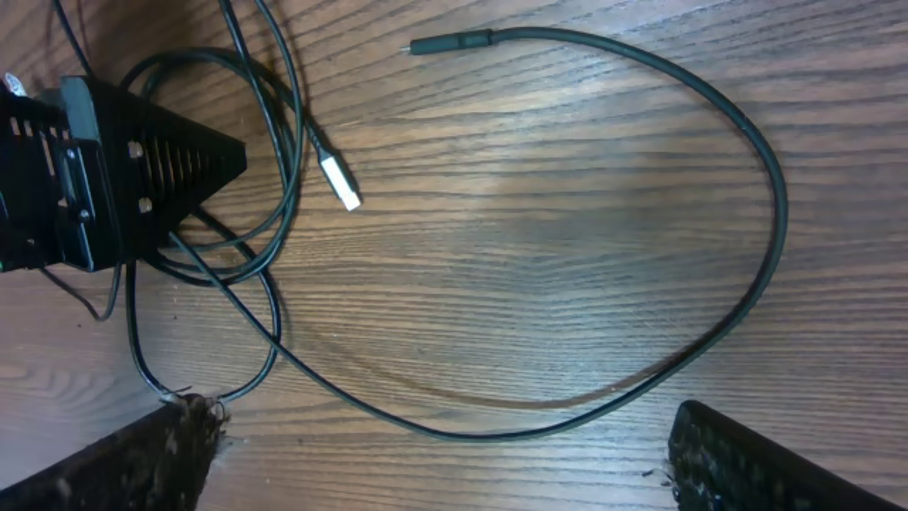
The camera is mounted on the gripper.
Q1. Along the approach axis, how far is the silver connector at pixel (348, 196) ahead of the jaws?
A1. 15.6 centimeters.

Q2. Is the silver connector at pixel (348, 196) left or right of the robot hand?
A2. Left.

